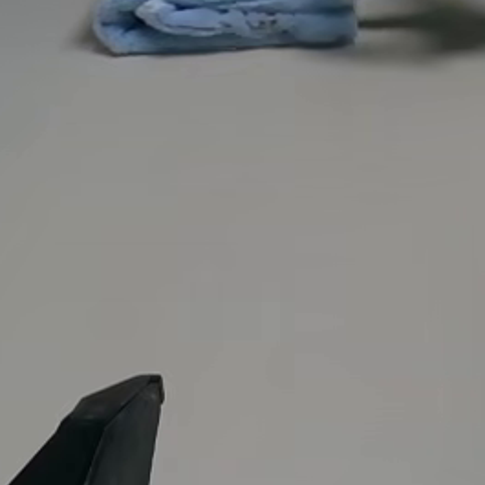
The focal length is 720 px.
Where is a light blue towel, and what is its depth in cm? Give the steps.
Pixel: (301, 10)
Endpoints: (93, 18), (353, 7)
Size in pixels = √((353 - 93)² + (18 - 7)²) = 260 px
Actual size ≈ 17.7 cm
Distance from the camera = focal length × actual size / size in pixels = 720 × 17.7 / 260 = 49.0 cm
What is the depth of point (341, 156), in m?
0.37
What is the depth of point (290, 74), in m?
0.46
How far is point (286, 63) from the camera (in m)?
0.47
